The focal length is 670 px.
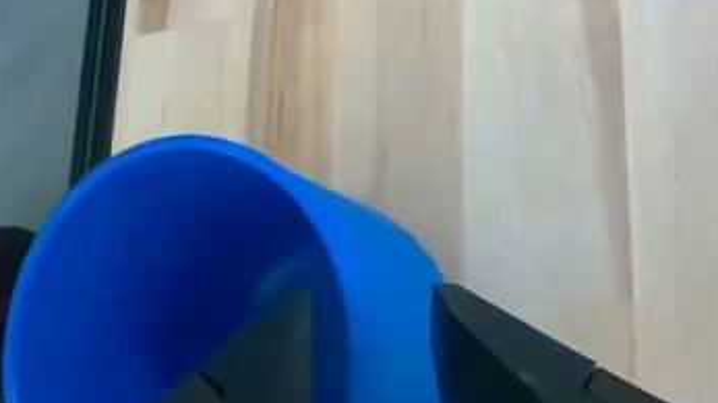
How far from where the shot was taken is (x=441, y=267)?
0.670 feet

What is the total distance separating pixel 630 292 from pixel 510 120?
60 mm

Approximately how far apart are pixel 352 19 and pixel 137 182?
0.116 metres

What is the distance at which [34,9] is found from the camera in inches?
57.15

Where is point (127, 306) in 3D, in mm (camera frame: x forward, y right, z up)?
(159, -56, -25)

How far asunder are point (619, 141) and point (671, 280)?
0.132ft

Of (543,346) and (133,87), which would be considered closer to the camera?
(543,346)

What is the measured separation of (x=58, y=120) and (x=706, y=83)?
137.6 centimetres

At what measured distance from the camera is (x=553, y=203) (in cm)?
19.5

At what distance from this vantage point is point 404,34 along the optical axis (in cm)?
22.3

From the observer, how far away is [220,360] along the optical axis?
0.075 metres

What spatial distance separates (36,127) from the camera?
1.376m

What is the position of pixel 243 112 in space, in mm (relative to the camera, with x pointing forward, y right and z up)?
(241, -42, 32)

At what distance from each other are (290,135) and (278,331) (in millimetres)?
154

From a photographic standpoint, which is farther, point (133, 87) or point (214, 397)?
point (133, 87)

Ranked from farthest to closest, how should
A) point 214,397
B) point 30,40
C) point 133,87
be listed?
point 30,40, point 133,87, point 214,397

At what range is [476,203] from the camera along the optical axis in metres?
0.203

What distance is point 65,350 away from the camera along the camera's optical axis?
14.5 centimetres

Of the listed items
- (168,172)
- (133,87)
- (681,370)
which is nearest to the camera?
(168,172)

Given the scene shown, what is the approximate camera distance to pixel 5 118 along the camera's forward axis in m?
1.416

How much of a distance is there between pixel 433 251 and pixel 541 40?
72 millimetres

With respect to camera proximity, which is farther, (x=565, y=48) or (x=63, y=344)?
(x=565, y=48)

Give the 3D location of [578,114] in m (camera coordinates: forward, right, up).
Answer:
(0.197, 0.063, 0.025)
